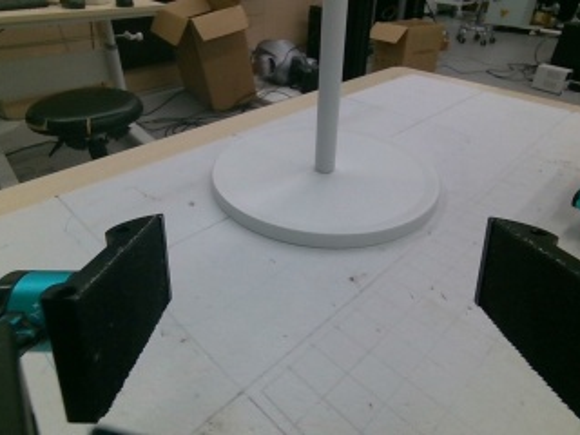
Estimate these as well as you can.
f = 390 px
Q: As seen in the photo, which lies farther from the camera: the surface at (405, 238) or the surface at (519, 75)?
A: The surface at (519, 75)
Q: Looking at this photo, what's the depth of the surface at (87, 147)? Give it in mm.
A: 1108 mm
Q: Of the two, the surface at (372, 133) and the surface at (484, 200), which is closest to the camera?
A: The surface at (484, 200)
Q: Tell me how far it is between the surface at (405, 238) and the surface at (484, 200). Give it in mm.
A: 102 mm
